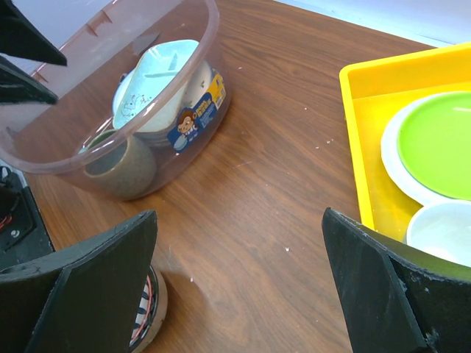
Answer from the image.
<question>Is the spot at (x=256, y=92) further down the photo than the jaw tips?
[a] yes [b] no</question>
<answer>b</answer>
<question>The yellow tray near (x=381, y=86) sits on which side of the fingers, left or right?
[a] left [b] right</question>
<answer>b</answer>
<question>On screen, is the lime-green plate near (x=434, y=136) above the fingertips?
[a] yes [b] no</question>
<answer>a</answer>
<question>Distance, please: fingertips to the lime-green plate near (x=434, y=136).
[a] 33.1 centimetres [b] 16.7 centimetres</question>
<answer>a</answer>
